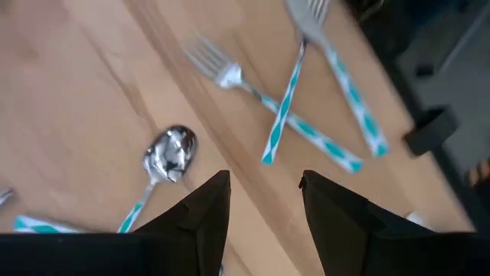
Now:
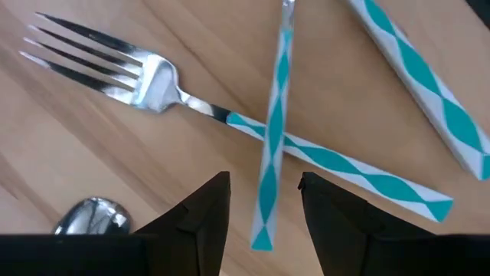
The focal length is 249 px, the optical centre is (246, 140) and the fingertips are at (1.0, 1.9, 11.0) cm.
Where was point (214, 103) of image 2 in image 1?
[256, 90]
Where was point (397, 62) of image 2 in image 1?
[345, 88]
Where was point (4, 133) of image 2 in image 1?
[148, 86]
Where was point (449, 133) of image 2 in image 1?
[366, 129]
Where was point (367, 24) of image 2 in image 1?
[335, 69]
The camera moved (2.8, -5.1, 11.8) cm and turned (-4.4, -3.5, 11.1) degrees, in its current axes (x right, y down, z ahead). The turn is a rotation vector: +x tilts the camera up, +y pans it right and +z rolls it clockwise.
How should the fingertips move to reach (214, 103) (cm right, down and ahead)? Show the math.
In image 1: (256, 90)
Lens distortion: small
Corrected for the turn = (256, 90) rotated by (4.4, 3.5, -11.1) degrees = (260, 67)
Parallax in x = 260 - 214 = 46 px
Pixels from centre = 260 - 246 = 14 px
Depth = (focal length · move right - pixels from centre · move ahead) / parallax = (249 · 2.8 - 14 · 11.8) / 46 = (697.2 - 165.2) / 46 = 532 / 46 = 11.6 cm
Right of the camera = (x - centre x) · depth / focal length = (214 - 246) · 11.6 / 249 = -1.5 cm
Down from the camera = (y - centre y) · depth / focal length = (103 - 140) · 11.6 / 249 = -1.7 cm
From the fingertips = (right, down, depth) - fingertips = (-1.5, -1.7, 11.6) - (1.0, 1.9, 11.0) = (-2.5, -3.6, 0.6) cm
Between the fingers? no
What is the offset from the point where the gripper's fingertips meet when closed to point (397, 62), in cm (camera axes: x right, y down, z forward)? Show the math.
In image 1: (345, 88)
Lens distortion: small
Corrected for the turn = (345, 88) rotated by (4.4, 3.5, -11.1) degrees = (351, 45)
Parallax in x = 351 - 397 = -46 px
Pixels from centre = 351 - 246 = 105 px
Depth = (focal length · move right - pixels from centre · move ahead) / parallax = (249 · 2.8 - 105 · 11.8) / (-46) = (697.2 - 1239) / (-46) = -541.8 / (-46) = 11.8 cm
Right of the camera = (x - centre x) · depth / focal length = (397 - 246) · 11.8 / 249 = 7.2 cm
Down from the camera = (y - centre y) · depth / focal length = (62 - 140) · 11.8 / 249 = -3.7 cm
From the fingertips = (right, down, depth) - fingertips = (7.2, -3.7, 11.8) - (1.0, 1.9, 11.0) = (6.2, -5.6, 0.8) cm
Between the fingers? no
